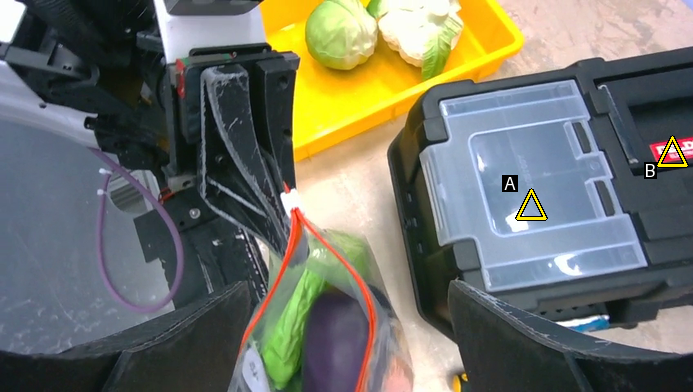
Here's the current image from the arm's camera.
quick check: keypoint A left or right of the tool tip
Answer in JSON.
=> {"answer": "right"}
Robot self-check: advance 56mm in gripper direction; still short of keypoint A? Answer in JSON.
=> {"answer": true}
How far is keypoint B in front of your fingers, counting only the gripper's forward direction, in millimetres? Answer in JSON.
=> {"answer_mm": 115}
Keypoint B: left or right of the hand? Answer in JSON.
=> {"answer": "right"}
